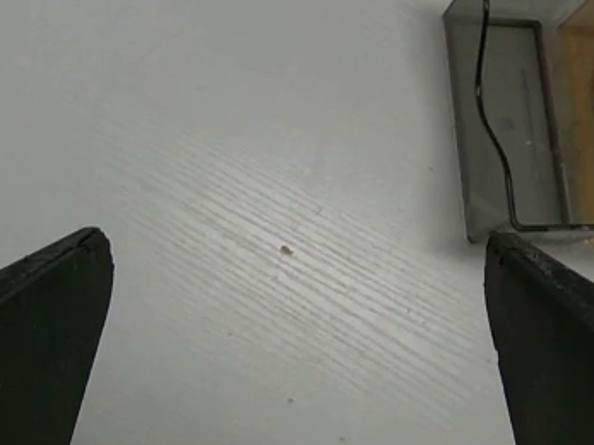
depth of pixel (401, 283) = 38.4 centimeters
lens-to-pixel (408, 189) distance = 39.6 centimeters
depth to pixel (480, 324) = 38.8 centimeters
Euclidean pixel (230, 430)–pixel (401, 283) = 12.2 centimeters
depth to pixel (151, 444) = 34.5 centimeters
